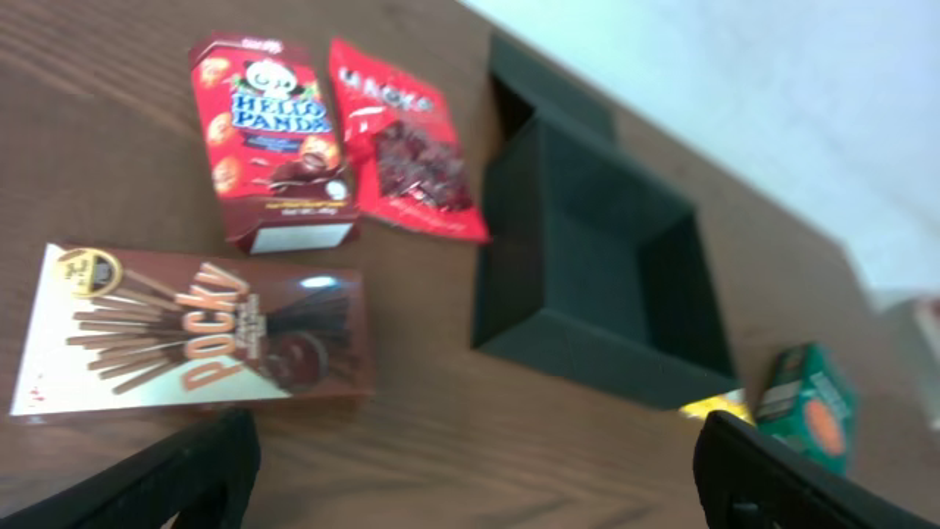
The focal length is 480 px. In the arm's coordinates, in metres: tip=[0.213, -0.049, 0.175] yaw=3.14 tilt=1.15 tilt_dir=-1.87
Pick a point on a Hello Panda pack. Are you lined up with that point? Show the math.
Hello Panda pack: pixel (272, 149)
Going straight down, the gripper lands at: (256, 521)
Gap right in the picture ≈ -0.048 m, after correcting for the viewing angle (in raw pixels, the point is right of the landing spot)
Gap up in the picture ≈ 0.186 m
Picture right, in the arm's axes = (cos(yaw), sin(yaw)) = (cos(3.14), sin(3.14)) = (-1.000, 0.002)
Picture up, in the arm's axes = (-sin(yaw), cos(yaw)) = (-0.002, -1.000)
Move = gap right × picture right + gap up × picture up = -0.048 × (-1.000, 0.002) + 0.186 × (-0.002, -1.000) = (0.048, -0.186) m
Goal = tip + move = (0.213, -0.049) + (0.048, -0.186) = (0.261, -0.235) m
Distance to move = √(0.048² + (-0.186)²) = 0.192 m
Lined up (within 0.02 m)? 0.192 ≥ 0.02, so no
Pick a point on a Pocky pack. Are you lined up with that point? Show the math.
Pocky pack: pixel (165, 329)
Going straight down, the gripper lands at: (256, 521)
Gap right in the picture ≈ -0.065 m
Gap up in the picture ≈ 0.073 m
Picture right, in the arm's axes = (cos(yaw), sin(yaw)) = (cos(3.14), sin(3.14)) = (-1.000, 0.002)
Picture up, in the arm's axes = (-sin(yaw), cos(yaw)) = (-0.002, -1.000)
Move = gap right × picture right + gap up × picture up = -0.065 × (-1.000, 0.002) + 0.073 × (-0.002, -1.000) = (0.065, -0.073) m
Goal = tip + move = (0.213, -0.049) + (0.065, -0.073) = (0.278, -0.122) m
Distance to move = √(0.065² + (-0.073)²) = 0.098 m
Lined up (within 0.02 m)? 0.098 ≥ 0.02, so no
